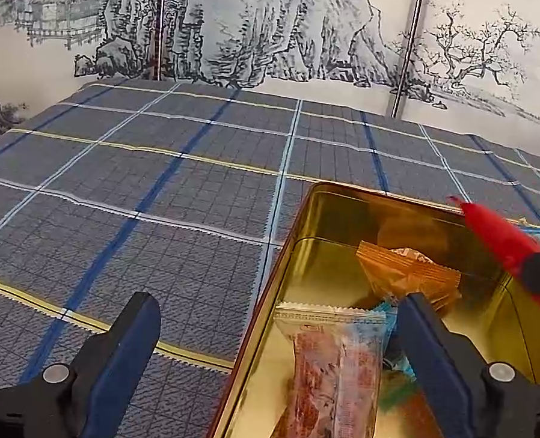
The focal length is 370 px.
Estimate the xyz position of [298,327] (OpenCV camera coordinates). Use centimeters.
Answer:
(1.4, 5.3, 17.4)

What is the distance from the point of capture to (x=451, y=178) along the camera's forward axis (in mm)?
414

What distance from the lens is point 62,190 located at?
0.287 metres

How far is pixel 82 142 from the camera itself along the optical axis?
36.9cm

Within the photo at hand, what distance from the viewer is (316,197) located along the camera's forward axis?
24.3 centimetres

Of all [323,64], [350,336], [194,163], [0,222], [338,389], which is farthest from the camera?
[323,64]

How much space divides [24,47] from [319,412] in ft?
2.981

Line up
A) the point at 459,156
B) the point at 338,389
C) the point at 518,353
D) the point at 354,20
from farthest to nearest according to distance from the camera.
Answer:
the point at 354,20, the point at 459,156, the point at 518,353, the point at 338,389

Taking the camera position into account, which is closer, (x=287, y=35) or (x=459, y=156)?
(x=459, y=156)

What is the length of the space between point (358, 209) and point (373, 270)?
0.164ft

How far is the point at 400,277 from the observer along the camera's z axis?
210 millimetres

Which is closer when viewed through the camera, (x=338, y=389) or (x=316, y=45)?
(x=338, y=389)

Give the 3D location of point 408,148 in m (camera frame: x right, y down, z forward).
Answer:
(0.191, -0.096, 0.479)

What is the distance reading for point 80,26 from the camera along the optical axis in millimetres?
629

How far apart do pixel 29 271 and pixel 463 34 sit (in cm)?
78.5

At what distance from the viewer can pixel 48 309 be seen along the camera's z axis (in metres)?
0.186

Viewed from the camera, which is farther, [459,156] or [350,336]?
[459,156]

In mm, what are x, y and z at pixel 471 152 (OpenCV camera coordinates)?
(316, -102, 513)

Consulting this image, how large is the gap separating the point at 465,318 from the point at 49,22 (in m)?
0.883

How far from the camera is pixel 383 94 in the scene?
0.697 metres

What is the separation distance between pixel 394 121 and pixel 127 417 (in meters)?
0.571

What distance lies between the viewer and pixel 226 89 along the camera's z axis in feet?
1.951

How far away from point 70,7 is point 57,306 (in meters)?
0.707
